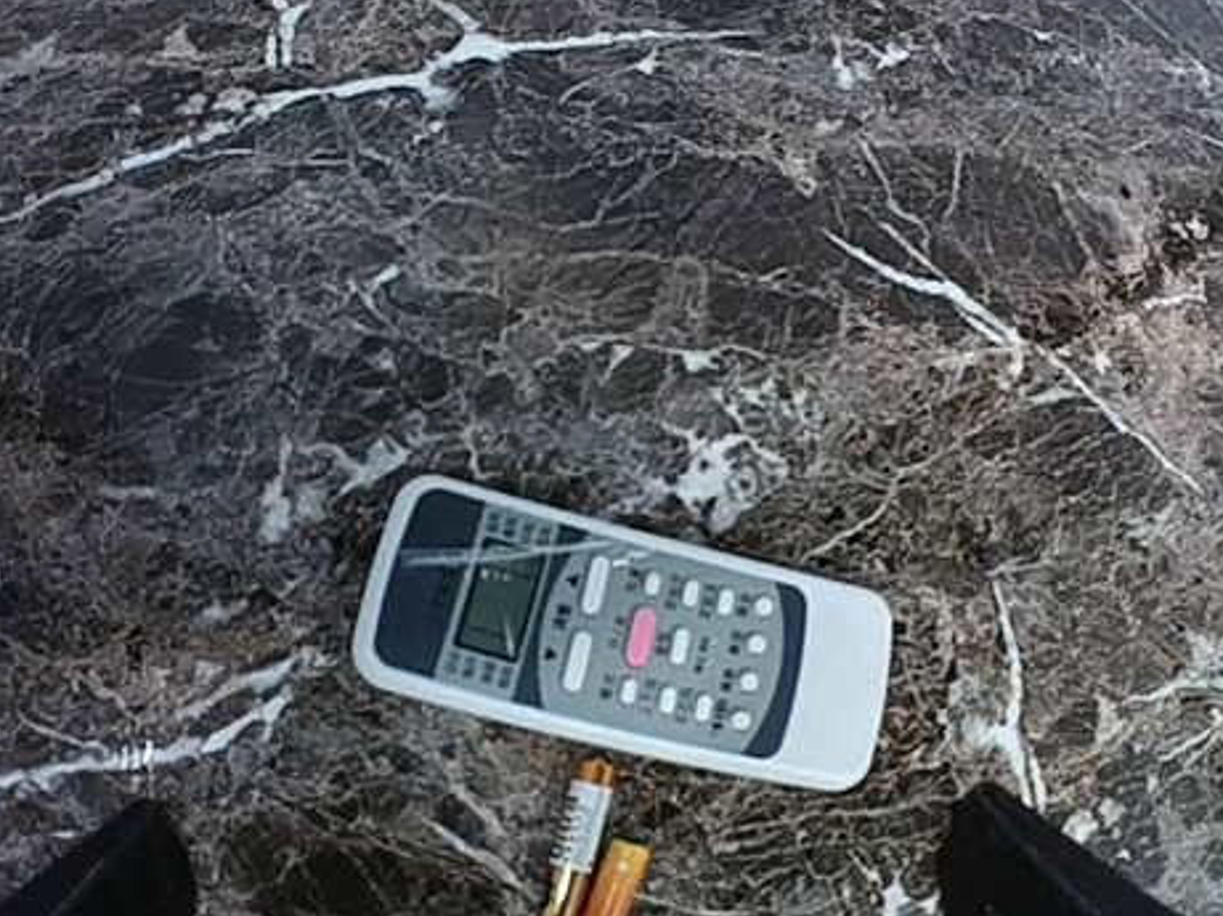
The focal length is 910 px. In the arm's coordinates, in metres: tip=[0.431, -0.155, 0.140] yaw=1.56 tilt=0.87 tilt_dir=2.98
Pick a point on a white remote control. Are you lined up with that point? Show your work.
White remote control: at (526, 614)
Going straight down, the gripper lands at: (484, 811)
Error right in the image ≈ 0.008 m
Error up in the image ≈ 0.047 m
Image right, in the arm's axes = (cos(yaw), sin(yaw)) = (cos(1.56), sin(1.56)) = (0.011, 1.000)
Image up, in the arm's axes = (-sin(yaw), cos(yaw)) = (-1.000, 0.011)
Move = error right × image right + error up × image up = 0.008 × (0.011, 1.000) + 0.047 × (-1.000, 0.011) = (-0.047, 0.009) m
New position = tip + move = (0.431, -0.155) + (-0.047, 0.009) = (0.384, -0.146) m
Distance to move = √((-0.047)² + 0.009²) = 0.048 m
Lined up (within 0.02 m)? 0.048 ≥ 0.02, so no
